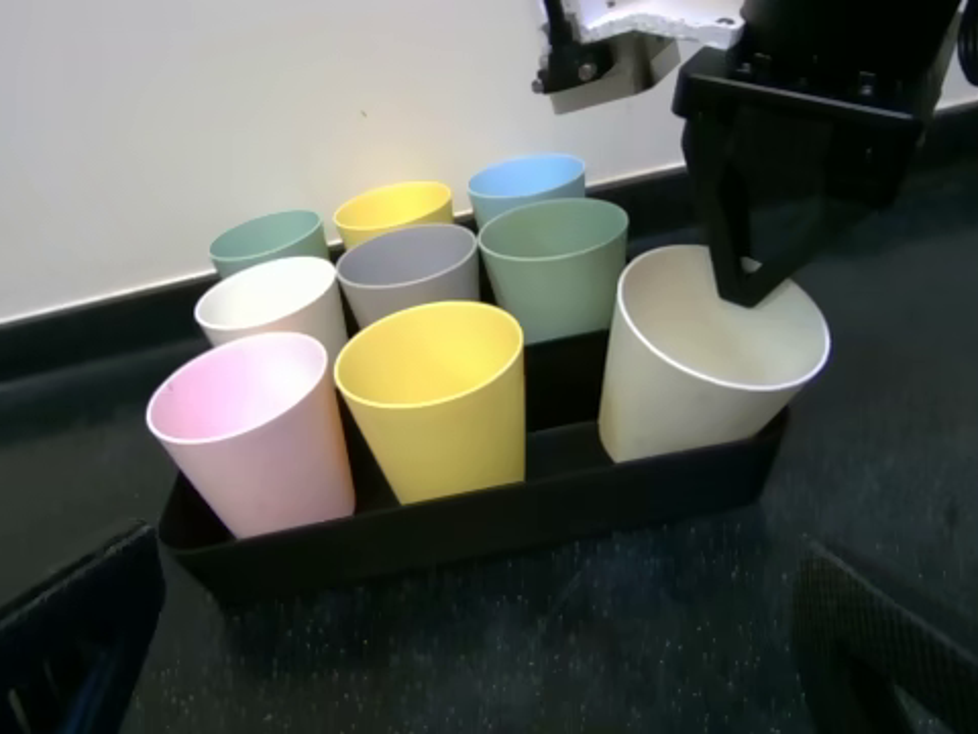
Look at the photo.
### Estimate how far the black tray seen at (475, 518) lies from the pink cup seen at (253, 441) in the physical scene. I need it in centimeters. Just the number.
9

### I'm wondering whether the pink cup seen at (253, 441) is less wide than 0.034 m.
no

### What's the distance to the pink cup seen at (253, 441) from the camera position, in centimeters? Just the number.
25

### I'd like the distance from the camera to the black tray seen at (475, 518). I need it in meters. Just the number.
0.27

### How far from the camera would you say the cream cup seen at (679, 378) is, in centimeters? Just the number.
24

